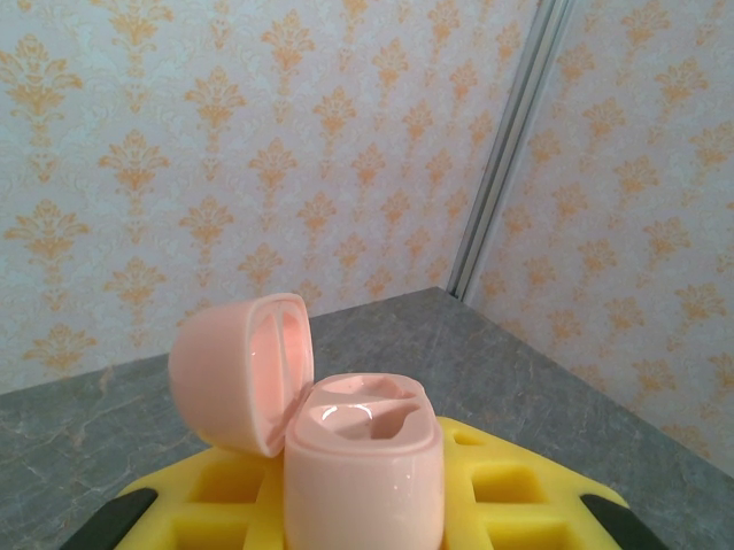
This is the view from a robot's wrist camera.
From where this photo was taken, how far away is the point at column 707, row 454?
Roughly 0.606 meters from the viewpoint.
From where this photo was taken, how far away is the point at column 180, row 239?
Roughly 0.467 meters from the viewpoint.
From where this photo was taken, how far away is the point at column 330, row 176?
Roughly 0.558 meters from the viewpoint.
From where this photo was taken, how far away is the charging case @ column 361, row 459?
Roughly 0.053 meters from the viewpoint.
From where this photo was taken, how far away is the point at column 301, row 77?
Roughly 0.472 meters from the viewpoint.
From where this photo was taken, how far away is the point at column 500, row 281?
Roughly 0.806 meters from the viewpoint.
